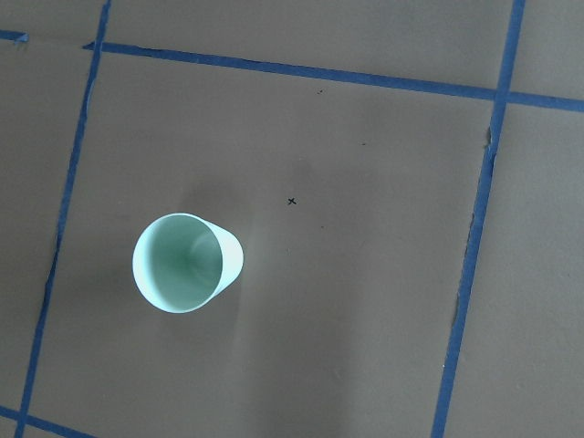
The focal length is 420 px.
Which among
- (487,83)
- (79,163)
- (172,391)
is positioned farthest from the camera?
(79,163)

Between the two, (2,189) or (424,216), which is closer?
(424,216)

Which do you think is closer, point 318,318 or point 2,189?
point 318,318

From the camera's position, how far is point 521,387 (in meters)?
0.352

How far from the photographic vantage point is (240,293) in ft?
1.312

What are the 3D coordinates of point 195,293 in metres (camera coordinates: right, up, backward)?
(-0.086, -0.067, -0.373)

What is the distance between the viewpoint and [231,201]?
406 mm

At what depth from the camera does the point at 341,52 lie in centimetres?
39.4

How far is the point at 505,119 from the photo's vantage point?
365 mm

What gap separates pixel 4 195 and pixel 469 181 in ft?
1.550

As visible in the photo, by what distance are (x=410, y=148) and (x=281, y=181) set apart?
12.1 centimetres

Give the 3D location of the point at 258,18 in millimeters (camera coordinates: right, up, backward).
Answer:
(-33, 193, -410)

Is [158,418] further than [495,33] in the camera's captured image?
Yes

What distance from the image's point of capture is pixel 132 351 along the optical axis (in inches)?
16.38

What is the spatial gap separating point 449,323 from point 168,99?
340mm

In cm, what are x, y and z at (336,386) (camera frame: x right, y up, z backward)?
(3.9, -15.2, -37.9)

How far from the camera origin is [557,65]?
0.359m

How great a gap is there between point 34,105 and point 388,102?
0.371m

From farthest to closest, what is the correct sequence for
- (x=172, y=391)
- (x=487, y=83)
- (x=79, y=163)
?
(x=79, y=163) → (x=172, y=391) → (x=487, y=83)

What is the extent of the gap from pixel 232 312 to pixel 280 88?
219mm

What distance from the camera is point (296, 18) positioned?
40.3 cm

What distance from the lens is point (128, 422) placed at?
0.413 metres

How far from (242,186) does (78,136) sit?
18.6cm
